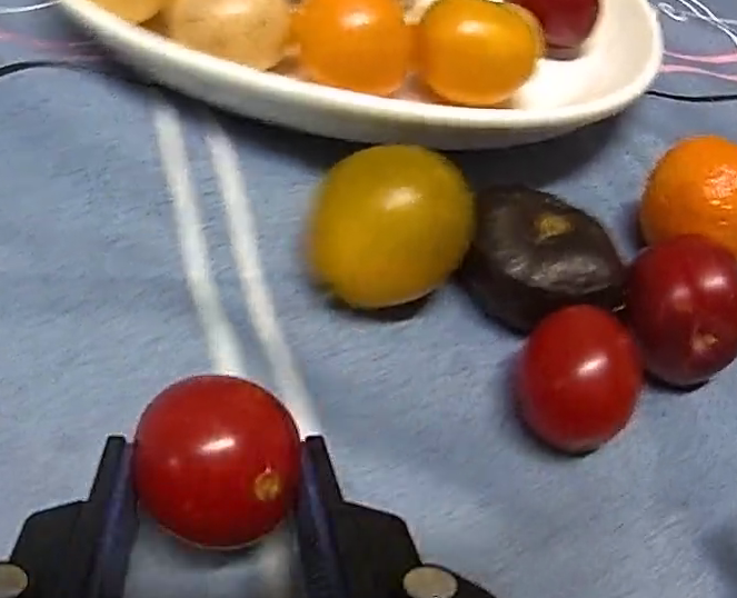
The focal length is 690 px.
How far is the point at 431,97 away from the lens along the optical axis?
0.223 meters

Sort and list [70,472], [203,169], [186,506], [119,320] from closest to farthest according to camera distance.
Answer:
[186,506] → [70,472] → [119,320] → [203,169]

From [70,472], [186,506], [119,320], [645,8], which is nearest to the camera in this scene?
[186,506]

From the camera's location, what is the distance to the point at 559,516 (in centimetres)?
14.9

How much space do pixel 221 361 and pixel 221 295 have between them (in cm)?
2.0

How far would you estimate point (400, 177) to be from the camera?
156mm

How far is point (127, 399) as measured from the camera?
0.466 feet

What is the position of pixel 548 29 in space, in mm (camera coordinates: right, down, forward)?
(74, -103, 248)

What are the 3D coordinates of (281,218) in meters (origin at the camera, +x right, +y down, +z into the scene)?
(-0.023, -0.021, 0.180)

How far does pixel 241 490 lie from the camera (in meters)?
0.105

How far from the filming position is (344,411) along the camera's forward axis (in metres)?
0.154

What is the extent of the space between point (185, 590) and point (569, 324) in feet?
0.328

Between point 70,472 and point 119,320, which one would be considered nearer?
point 70,472

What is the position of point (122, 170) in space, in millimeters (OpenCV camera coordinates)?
(-67, -36, 178)

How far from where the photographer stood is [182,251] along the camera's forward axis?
0.170 m

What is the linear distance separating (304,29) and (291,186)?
50 mm

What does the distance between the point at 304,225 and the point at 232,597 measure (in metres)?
0.098

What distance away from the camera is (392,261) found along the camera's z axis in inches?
6.10

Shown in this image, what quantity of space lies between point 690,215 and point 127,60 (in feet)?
0.561

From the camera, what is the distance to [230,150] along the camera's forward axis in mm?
185

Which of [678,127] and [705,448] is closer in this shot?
[705,448]

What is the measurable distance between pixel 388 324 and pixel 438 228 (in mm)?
29

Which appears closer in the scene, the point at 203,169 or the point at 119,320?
the point at 119,320
